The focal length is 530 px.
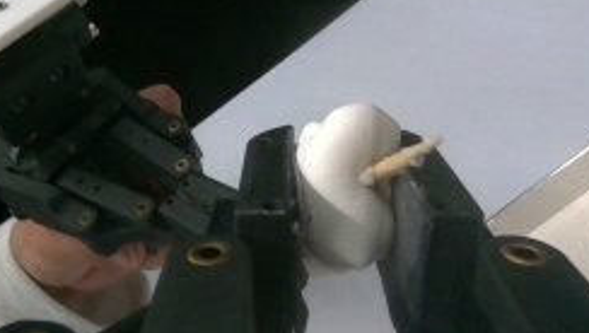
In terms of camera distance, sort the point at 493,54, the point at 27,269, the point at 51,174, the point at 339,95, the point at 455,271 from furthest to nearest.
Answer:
the point at 339,95
the point at 493,54
the point at 27,269
the point at 51,174
the point at 455,271

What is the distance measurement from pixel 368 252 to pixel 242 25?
95.9 cm

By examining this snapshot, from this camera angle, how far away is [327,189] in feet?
0.298

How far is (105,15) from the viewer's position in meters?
0.935

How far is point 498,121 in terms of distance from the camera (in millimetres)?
326

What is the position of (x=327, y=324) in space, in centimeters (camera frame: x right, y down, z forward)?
(1.8, 8.8, 29.7)

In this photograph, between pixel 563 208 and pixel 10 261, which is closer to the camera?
pixel 563 208

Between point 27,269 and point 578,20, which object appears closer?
point 27,269

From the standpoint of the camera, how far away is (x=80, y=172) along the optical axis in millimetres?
208

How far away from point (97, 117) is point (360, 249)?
6.33 inches

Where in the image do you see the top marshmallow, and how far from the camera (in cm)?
[348,187], 9.1 cm

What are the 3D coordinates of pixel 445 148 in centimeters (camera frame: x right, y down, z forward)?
(9.6, -1.2, 33.6)

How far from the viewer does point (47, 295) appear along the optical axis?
0.304 metres

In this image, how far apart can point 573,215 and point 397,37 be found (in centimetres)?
24.6

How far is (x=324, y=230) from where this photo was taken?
0.304ft

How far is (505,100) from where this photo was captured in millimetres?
335

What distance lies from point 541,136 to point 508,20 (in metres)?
0.126

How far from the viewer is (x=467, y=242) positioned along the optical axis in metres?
0.075
